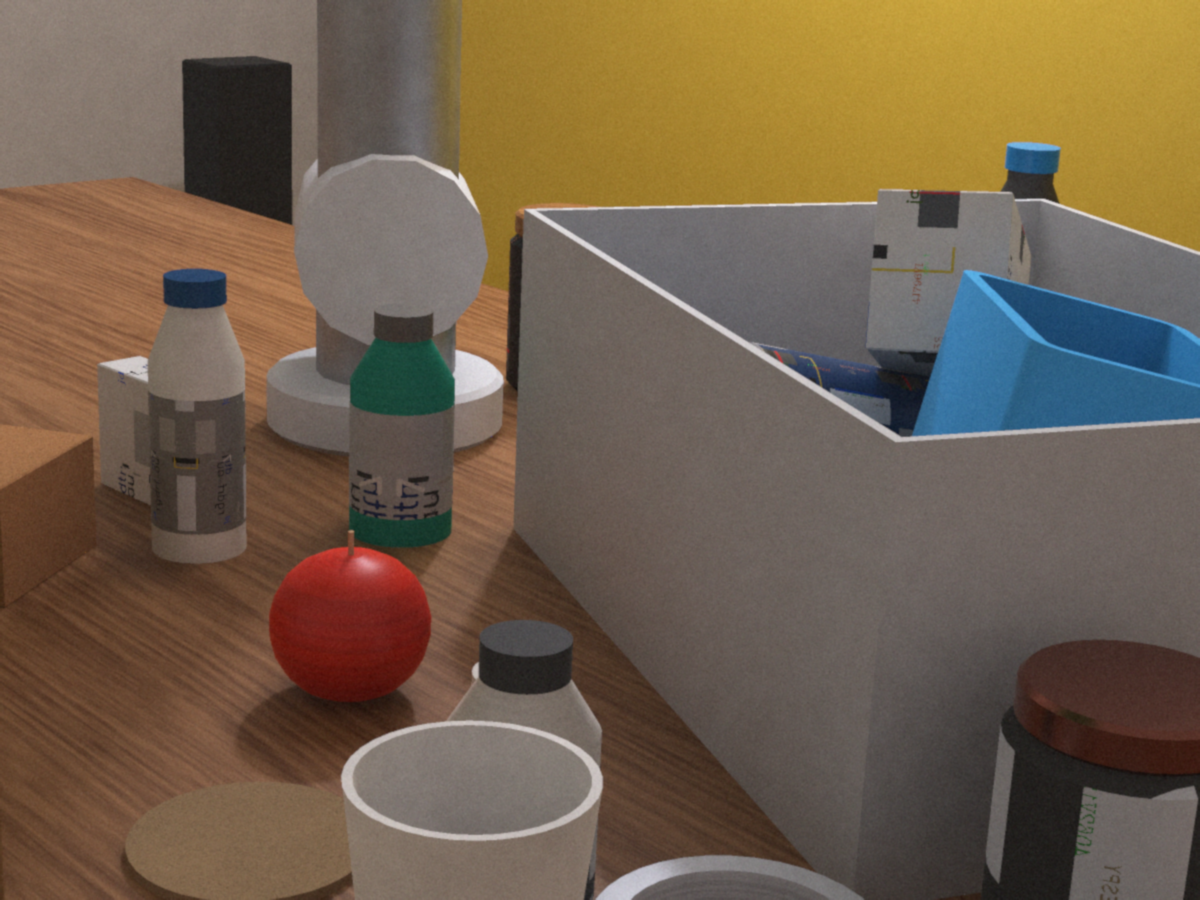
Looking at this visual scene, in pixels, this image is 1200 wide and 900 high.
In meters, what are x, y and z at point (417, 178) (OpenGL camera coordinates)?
(-0.102, 0.152, -1.107)

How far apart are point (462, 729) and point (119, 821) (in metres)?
0.203

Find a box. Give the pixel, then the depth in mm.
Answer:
(934, 266), 897 mm

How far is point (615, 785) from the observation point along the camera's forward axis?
0.765 m

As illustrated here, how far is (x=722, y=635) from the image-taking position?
2.553ft

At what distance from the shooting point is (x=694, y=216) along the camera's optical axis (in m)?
1.018

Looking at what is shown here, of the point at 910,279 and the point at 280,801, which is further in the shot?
the point at 910,279

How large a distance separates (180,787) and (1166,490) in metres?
0.377

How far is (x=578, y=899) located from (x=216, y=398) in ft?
1.533

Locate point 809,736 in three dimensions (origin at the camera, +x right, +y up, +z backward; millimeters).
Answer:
(75, -103, -707)

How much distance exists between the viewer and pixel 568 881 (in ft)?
1.753

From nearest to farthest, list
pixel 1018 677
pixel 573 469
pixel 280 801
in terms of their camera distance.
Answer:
1. pixel 1018 677
2. pixel 280 801
3. pixel 573 469

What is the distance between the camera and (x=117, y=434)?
1.058 m

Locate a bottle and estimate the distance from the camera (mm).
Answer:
[197, 424], 951 mm

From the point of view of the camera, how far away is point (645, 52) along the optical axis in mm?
1790

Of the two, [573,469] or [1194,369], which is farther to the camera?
[573,469]

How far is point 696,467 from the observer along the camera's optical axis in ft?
2.603

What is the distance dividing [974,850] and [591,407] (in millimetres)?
302

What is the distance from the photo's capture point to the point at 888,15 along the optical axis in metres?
1.577
